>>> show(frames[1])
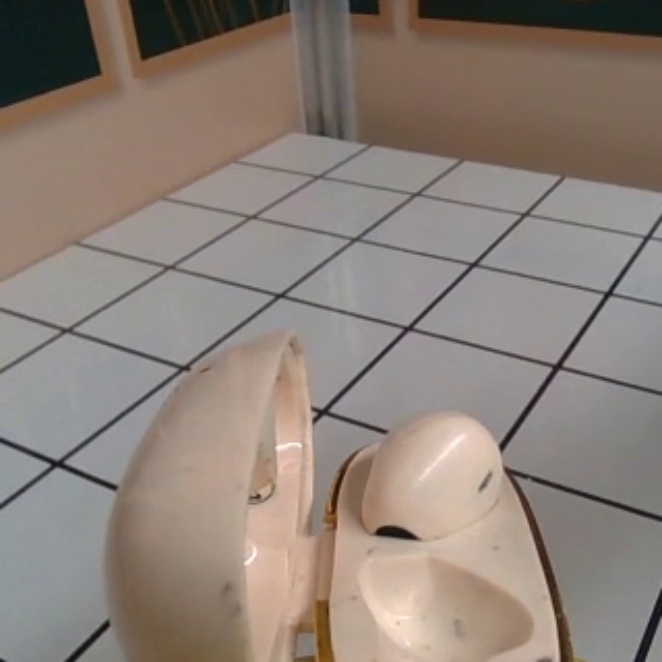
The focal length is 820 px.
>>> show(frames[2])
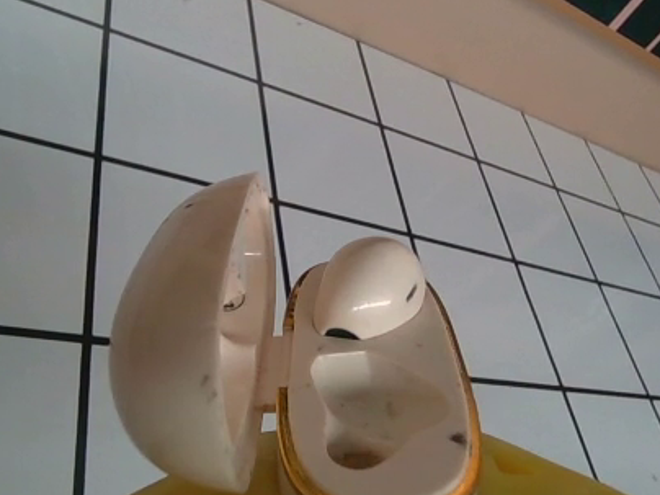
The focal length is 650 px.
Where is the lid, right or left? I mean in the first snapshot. Left
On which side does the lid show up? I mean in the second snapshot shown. Left
